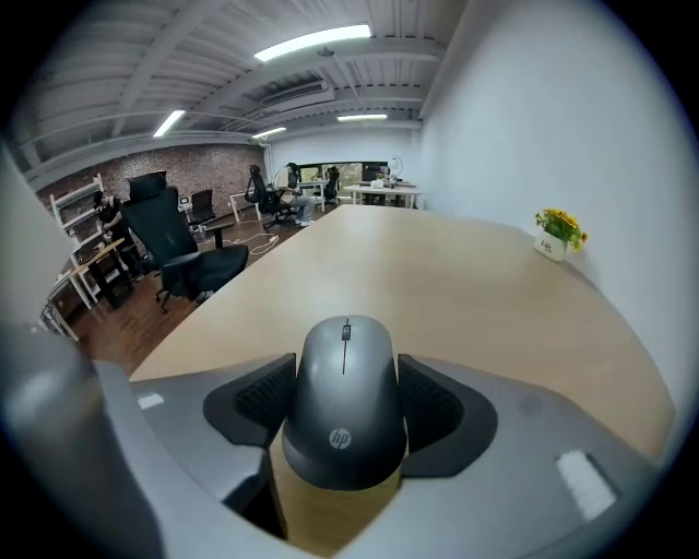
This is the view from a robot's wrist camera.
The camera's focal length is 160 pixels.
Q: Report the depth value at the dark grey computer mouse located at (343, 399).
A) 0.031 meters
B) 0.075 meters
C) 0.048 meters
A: B
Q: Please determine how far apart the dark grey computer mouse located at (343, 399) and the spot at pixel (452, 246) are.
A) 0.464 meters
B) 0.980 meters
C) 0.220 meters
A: A
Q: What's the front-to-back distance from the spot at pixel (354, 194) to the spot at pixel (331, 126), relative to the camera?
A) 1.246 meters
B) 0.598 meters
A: A
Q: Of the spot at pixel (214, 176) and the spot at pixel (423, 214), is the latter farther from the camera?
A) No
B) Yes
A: A
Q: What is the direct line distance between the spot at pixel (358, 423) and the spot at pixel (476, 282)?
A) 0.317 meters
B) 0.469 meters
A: A
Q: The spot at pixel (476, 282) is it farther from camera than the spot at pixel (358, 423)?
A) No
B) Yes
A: B
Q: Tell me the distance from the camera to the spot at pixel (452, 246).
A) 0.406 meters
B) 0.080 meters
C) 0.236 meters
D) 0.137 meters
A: A
